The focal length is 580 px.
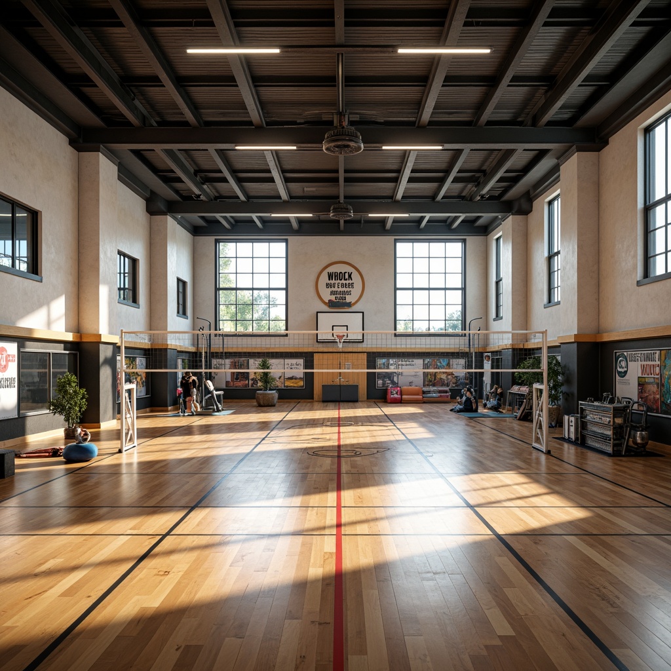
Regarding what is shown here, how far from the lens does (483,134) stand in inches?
510

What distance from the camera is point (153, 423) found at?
15359 mm

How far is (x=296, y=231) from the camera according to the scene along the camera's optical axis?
74.9ft

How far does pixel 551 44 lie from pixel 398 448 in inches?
296

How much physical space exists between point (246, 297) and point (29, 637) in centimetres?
2005

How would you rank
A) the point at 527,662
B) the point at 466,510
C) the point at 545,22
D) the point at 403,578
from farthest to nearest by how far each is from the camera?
1. the point at 545,22
2. the point at 466,510
3. the point at 403,578
4. the point at 527,662

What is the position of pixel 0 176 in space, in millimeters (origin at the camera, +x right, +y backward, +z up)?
(-5905, -10258, 2805)

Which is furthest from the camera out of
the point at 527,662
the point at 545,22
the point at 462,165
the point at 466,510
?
the point at 462,165

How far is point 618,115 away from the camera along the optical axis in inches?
468

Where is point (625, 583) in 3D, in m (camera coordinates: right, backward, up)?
(2.11, -4.22, -1.80)

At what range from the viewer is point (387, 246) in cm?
2305

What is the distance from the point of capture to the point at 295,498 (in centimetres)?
686

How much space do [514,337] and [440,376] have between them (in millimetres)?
4313

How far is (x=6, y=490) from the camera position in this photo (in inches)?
294

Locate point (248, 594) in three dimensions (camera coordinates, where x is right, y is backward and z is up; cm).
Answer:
(-60, -402, -179)

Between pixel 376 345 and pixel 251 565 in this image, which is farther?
pixel 376 345

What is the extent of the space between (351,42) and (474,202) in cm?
1030

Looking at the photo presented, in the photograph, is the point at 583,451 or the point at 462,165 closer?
the point at 583,451

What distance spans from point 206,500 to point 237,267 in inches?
674

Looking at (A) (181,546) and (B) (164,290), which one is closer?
(A) (181,546)

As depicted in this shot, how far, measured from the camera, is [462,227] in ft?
75.2

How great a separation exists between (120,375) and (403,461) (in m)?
5.30

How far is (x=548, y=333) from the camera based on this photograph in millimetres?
16750
